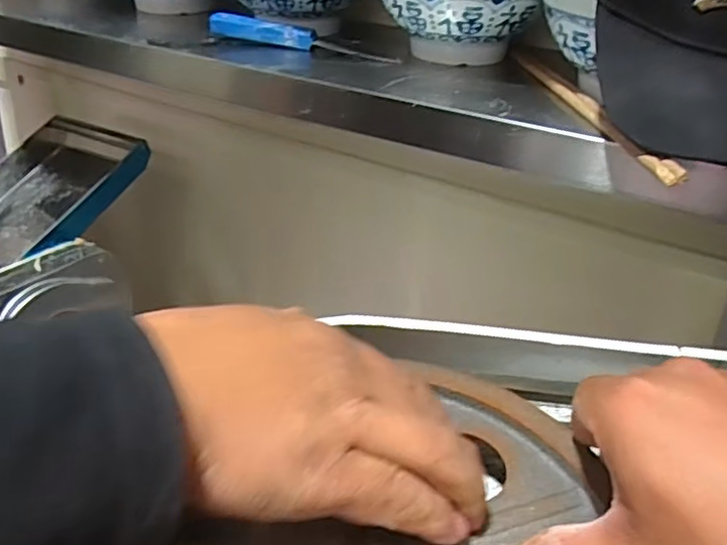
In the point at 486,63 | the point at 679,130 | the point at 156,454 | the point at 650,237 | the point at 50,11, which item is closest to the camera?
the point at 156,454

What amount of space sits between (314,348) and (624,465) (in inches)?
4.74

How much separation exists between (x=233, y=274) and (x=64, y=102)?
1.478 feet

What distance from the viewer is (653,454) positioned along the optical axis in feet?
0.698

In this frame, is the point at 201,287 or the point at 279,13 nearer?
the point at 279,13

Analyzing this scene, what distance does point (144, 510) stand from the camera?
0.194 m

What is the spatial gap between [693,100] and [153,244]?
3.413 feet

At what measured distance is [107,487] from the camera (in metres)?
0.184

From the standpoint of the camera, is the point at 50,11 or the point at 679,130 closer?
the point at 679,130

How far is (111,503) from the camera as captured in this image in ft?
0.609

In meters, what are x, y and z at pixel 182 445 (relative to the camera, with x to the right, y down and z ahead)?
(-0.058, 0.055, 0.205)

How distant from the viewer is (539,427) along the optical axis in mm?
314

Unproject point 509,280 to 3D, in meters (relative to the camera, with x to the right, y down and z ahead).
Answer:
(0.217, 0.010, 0.937)

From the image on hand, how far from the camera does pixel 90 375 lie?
194 mm

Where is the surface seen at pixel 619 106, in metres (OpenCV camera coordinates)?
(0.177, -0.116, 0.429)

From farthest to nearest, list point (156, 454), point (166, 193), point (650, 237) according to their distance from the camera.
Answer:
point (166, 193) → point (650, 237) → point (156, 454)

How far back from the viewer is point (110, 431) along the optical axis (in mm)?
187

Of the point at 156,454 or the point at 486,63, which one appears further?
the point at 486,63

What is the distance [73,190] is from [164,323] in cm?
89.6

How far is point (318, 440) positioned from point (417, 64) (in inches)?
20.26

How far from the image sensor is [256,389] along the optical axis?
226 mm

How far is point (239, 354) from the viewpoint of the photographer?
9.16 inches

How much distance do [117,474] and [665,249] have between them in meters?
0.753
